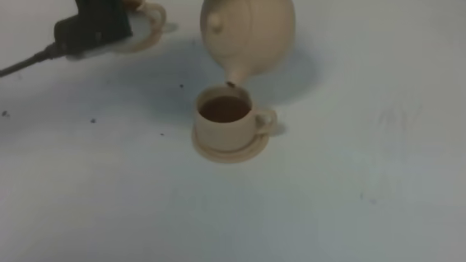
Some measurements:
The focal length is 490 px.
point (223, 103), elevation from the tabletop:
3.2 cm
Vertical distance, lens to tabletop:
34.5 cm
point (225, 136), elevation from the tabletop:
3.1 cm
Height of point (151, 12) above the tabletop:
2.0 cm
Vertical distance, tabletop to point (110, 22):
11.7 cm
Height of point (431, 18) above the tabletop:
0.0 cm
